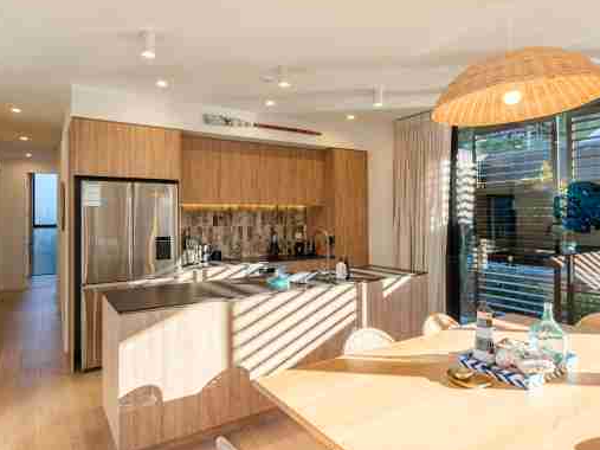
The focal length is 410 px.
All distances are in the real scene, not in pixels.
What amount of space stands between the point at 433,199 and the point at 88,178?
3.81m

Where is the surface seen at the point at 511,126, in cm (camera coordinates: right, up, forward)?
(212, 99, 432)

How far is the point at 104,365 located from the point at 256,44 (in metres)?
2.46

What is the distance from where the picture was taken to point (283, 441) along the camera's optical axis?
8.45 ft

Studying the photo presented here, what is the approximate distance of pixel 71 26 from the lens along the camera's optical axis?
2.54 meters

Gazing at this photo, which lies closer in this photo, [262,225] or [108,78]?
[108,78]

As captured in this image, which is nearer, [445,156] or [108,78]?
[108,78]

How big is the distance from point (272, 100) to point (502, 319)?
117 inches

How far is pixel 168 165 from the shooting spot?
13.6 feet

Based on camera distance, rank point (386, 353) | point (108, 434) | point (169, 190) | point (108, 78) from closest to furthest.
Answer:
1. point (386, 353)
2. point (108, 434)
3. point (108, 78)
4. point (169, 190)

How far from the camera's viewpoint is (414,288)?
3.68m

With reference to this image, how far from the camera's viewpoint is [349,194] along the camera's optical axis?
5571 mm

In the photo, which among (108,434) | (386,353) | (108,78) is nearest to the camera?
(386,353)

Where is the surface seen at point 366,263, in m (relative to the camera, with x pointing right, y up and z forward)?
(0.90, -0.54, 5.70)

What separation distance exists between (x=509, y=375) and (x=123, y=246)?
132 inches

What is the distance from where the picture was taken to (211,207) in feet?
16.5

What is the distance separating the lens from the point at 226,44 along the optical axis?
291 centimetres

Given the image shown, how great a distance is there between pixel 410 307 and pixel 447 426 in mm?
2348

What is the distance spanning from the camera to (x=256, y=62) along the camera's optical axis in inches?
129

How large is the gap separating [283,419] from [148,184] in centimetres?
256

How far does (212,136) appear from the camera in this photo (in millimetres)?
4650

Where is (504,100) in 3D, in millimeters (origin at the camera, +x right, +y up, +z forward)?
(879, 539, 1851)

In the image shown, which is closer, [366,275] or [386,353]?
[386,353]
